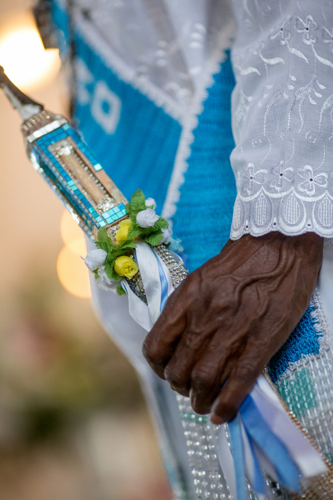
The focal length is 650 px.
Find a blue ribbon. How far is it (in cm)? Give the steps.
Position in the image: (270, 445)
Opposite edges: (243, 403), (300, 492)
Apparent span = √((300 - 243)² + (492 - 403)²) = 106 px
Actual span ≈ 5.7 cm
Distance from the camera = focal length · actual span / apparent span = 650 · 5.7 / 106 = 35.0 cm
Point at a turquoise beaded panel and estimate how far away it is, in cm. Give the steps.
Position in the image: (69, 182)
Opposite edges: (44, 135), (104, 225)
Apparent span = √((104 - 44)² + (225 - 135)²) = 108 px
Actual span ≈ 7.5 cm
Distance from the camera = focal length · actual span / apparent span = 650 · 7.5 / 108 = 45.1 cm
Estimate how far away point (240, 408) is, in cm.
36.1
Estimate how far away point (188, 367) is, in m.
0.364
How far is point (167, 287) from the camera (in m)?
0.400
